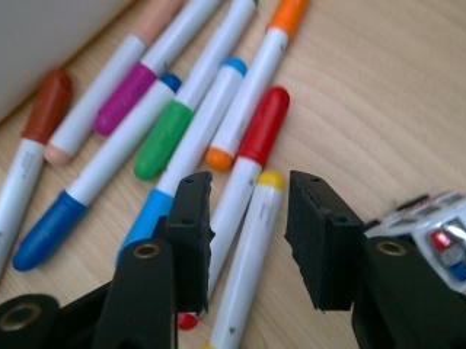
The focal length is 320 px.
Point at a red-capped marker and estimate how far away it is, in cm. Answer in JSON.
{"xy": [265, 127], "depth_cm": 16.9}
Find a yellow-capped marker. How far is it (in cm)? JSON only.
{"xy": [249, 255], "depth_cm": 15.4}
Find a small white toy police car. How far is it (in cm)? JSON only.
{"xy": [453, 240], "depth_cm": 12.4}
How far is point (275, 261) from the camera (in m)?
0.166
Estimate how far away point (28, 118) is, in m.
0.196
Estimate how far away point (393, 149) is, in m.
0.174
